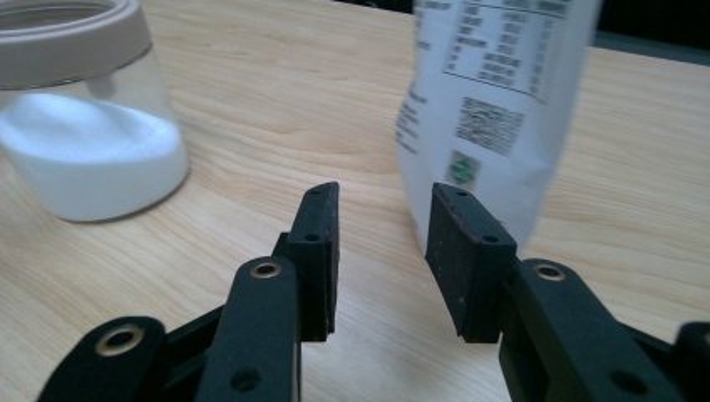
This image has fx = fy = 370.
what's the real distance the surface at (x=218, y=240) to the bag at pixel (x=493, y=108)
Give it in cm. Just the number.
13.9

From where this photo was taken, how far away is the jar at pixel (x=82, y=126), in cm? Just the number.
15.8

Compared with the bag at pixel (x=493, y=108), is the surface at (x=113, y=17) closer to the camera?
No

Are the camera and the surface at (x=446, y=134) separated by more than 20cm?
No

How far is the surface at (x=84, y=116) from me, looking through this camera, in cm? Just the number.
15.6

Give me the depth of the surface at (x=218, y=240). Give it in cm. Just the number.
18.2

